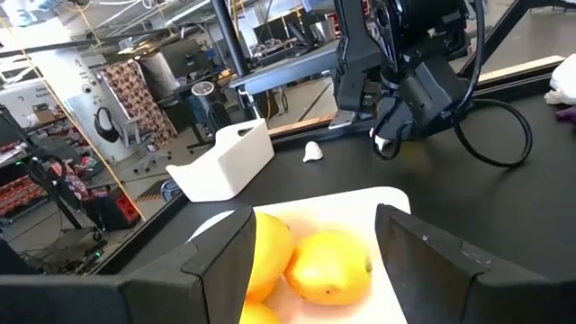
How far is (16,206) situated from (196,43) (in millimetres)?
2940

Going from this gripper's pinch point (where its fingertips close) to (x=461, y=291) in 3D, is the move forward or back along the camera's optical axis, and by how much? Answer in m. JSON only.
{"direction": "back", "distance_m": 0.049}

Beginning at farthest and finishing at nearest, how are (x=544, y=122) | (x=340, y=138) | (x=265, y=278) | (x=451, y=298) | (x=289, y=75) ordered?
(x=289, y=75), (x=340, y=138), (x=544, y=122), (x=265, y=278), (x=451, y=298)

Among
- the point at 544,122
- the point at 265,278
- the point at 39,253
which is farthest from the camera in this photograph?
the point at 39,253

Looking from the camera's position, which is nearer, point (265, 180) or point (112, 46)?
point (265, 180)

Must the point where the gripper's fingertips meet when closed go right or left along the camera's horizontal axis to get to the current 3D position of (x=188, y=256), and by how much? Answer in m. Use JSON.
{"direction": "left", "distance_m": 0.033}

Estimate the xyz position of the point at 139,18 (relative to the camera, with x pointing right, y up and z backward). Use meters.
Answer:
(-2.345, 2.278, -4.492)

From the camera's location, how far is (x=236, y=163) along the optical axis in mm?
524

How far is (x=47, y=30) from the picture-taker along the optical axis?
390.5 cm

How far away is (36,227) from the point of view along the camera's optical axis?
3.23 metres

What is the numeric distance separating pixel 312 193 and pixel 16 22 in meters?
5.12

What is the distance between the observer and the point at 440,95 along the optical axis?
0.938 feet

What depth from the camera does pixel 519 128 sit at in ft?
1.27

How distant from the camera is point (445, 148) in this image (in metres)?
0.41

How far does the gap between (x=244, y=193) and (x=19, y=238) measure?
12.686ft

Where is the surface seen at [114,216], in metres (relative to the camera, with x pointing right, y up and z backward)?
(-1.622, -0.476, -2.667)

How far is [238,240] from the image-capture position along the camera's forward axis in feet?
0.27

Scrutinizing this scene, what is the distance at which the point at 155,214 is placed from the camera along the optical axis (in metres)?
0.54

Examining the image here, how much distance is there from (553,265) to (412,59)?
21.1 cm

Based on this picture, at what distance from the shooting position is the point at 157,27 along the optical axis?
460.1 cm

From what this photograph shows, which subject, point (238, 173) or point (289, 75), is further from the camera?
point (289, 75)

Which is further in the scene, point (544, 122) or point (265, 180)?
point (265, 180)

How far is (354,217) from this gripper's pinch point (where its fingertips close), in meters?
0.16

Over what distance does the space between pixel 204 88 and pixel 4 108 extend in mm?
1854

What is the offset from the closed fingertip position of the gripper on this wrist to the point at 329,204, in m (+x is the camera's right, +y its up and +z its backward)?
(0.025, -0.016, -0.151)

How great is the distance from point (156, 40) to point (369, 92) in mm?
5151

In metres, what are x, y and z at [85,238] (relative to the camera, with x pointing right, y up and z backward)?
(-1.846, -0.668, -2.602)
